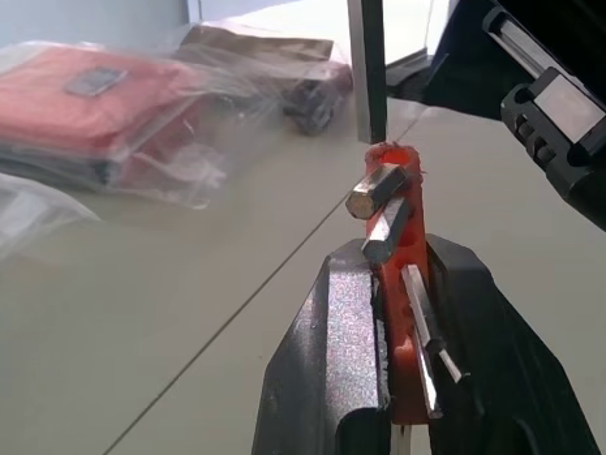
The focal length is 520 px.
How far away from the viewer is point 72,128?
440mm

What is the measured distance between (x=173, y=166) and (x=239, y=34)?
33.1 cm

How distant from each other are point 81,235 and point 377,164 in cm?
37.4

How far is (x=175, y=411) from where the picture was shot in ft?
0.91

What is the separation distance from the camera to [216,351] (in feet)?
1.03

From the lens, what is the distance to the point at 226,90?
0.54m

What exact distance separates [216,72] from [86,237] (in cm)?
24.3

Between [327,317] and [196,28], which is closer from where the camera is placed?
[327,317]

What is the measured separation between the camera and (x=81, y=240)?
40.7 centimetres

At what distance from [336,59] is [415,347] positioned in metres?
0.63

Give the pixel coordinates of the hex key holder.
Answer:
[400,236]

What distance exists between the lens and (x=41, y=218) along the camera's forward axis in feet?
1.16

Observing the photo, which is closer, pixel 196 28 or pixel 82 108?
pixel 82 108

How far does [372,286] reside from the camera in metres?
0.08

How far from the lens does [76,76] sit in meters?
0.51

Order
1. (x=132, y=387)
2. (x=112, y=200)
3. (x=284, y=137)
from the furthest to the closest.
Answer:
(x=284, y=137), (x=112, y=200), (x=132, y=387)

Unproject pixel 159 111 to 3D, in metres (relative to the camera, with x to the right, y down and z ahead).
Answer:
(-0.128, -0.104, 0.472)

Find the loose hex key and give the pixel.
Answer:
[362,14]

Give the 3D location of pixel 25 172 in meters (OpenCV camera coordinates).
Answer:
(-0.236, -0.047, 0.458)
